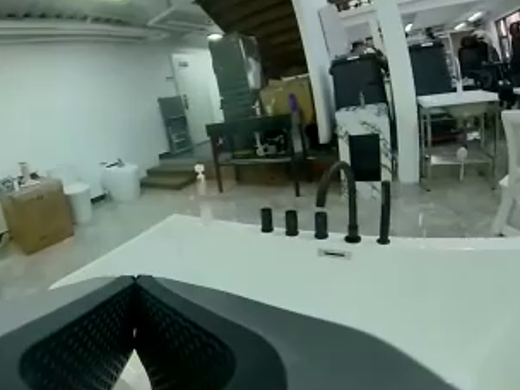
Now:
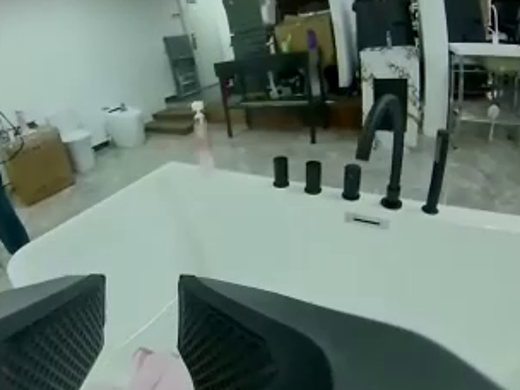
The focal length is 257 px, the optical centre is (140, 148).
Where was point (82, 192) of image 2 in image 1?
[83, 242]
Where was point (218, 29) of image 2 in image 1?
[208, 91]
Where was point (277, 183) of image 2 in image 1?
[264, 230]
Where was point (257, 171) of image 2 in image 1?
[247, 221]
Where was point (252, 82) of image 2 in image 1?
[240, 141]
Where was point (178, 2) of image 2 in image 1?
[172, 66]
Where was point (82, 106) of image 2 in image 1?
[82, 161]
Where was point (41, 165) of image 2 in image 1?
[44, 214]
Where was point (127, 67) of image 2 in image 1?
[124, 125]
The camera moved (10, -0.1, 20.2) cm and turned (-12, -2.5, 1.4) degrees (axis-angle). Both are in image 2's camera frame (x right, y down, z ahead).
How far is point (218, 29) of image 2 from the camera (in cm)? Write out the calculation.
Match in image 1: (208, 91)
Lens distortion: too large to triangulate
Estimated depth ~ 505.7 cm
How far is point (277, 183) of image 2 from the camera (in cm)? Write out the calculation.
Match in image 1: (264, 230)
Lens distortion: too large to triangulate
Estimated depth ~ 68.9 cm
